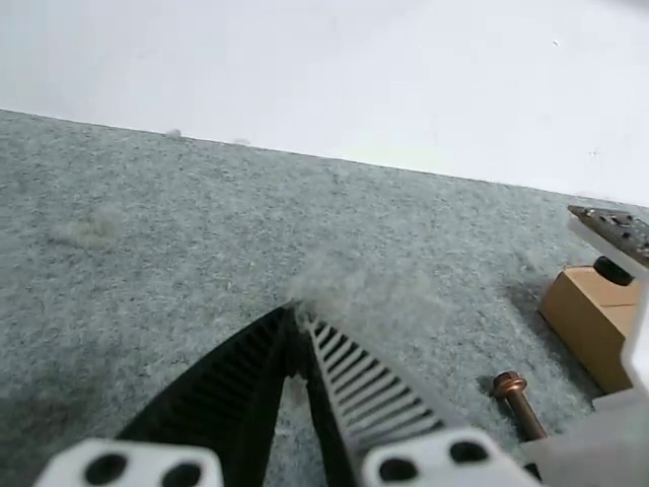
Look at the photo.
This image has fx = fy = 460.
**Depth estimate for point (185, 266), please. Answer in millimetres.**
About 290 millimetres

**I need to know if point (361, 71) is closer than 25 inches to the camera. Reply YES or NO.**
YES

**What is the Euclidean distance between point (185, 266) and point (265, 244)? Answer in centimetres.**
About 6.0 centimetres

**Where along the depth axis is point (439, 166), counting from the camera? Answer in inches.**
About 19.1 inches

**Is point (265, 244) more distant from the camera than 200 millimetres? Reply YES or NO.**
YES

